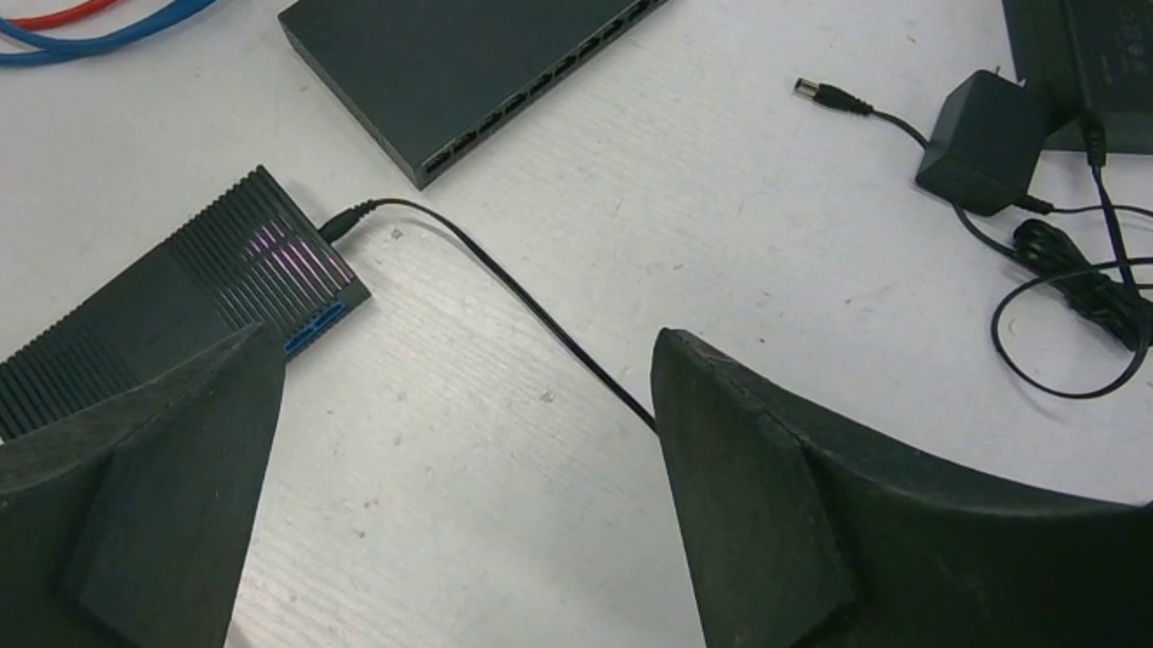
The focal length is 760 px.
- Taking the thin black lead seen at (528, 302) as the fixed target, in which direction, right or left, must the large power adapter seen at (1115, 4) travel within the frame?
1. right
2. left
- 2
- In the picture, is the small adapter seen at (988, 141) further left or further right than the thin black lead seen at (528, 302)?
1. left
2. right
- 2
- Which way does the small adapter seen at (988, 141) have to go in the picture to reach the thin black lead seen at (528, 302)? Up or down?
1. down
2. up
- 1
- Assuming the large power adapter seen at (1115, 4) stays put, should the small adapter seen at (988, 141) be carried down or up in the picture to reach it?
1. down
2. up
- 2
